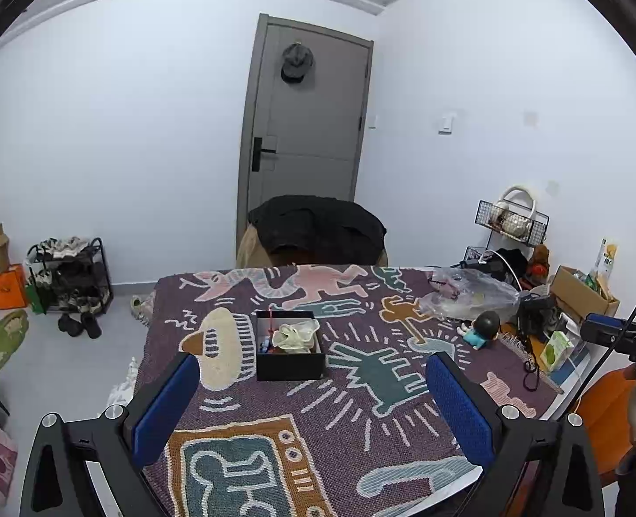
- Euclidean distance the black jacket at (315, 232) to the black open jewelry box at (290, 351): 58.0 cm
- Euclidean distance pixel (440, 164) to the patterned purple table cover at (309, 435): 135.1 cm
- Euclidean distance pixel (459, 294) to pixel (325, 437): 51.8 cm
